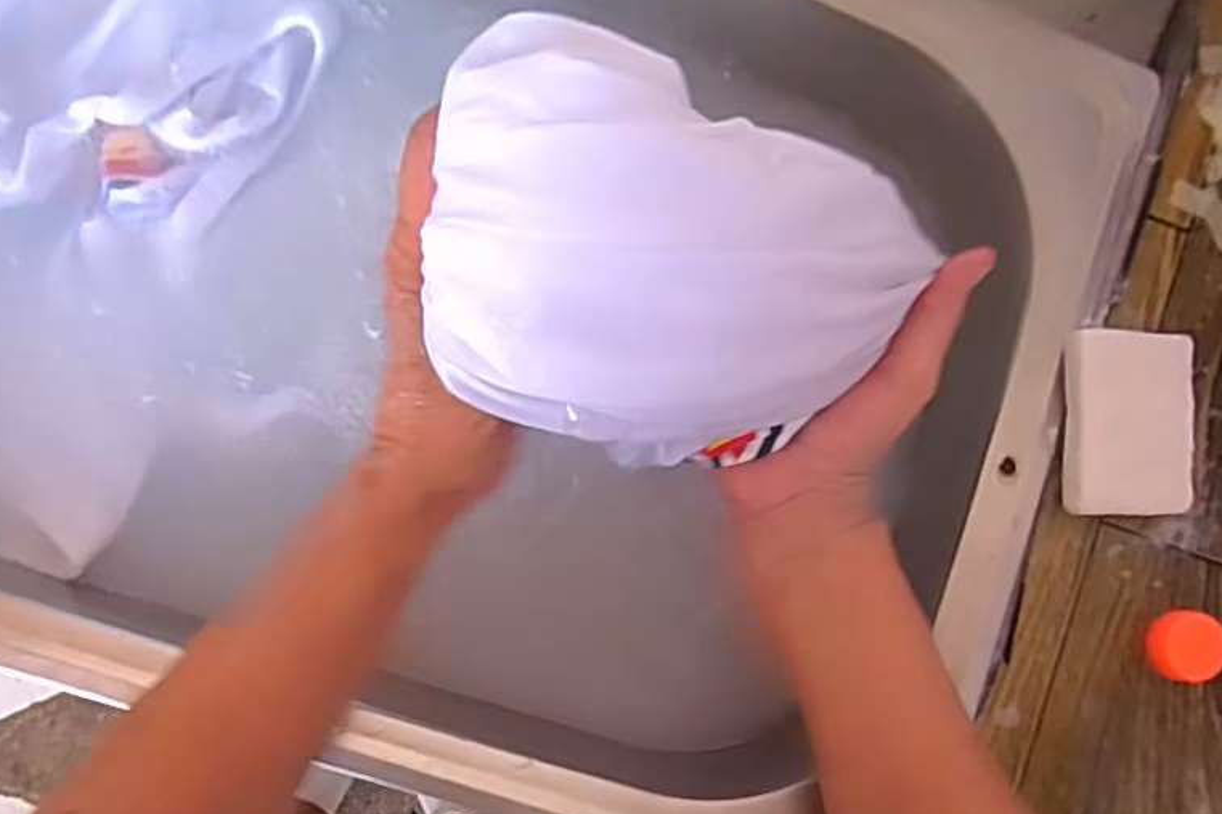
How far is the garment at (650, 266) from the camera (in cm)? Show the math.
Edges: (437, 107), (887, 350)
Physical size ≈ 17.4 cm
Size in the image = √((887 - 437)² + (350 - 107)²) = 511 px
Focal length ≈ 940 px
Distance from the camera = focal length · physical size / size in the image = 940 · 17.4 / 511 = 32.0 cm
